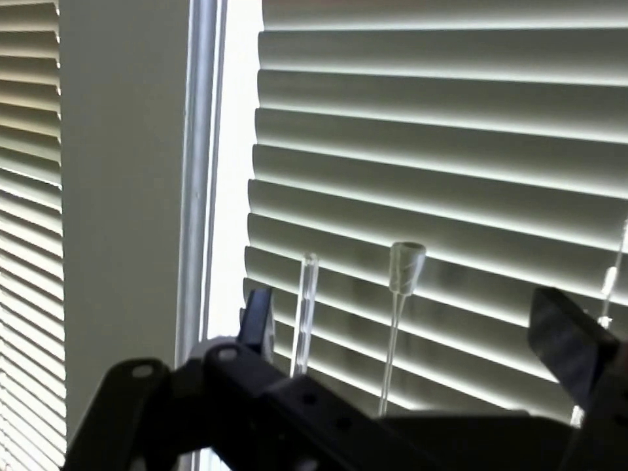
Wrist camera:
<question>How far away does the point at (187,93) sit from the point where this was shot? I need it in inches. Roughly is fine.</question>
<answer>10in.</answer>
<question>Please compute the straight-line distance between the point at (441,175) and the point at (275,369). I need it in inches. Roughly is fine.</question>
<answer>5in.</answer>
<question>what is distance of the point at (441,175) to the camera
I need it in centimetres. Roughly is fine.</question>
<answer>22cm.</answer>
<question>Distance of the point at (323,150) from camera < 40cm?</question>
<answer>Yes.</answer>
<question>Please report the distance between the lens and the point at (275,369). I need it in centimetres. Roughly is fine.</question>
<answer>11cm.</answer>
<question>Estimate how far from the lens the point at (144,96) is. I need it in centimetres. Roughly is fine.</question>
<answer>28cm.</answer>
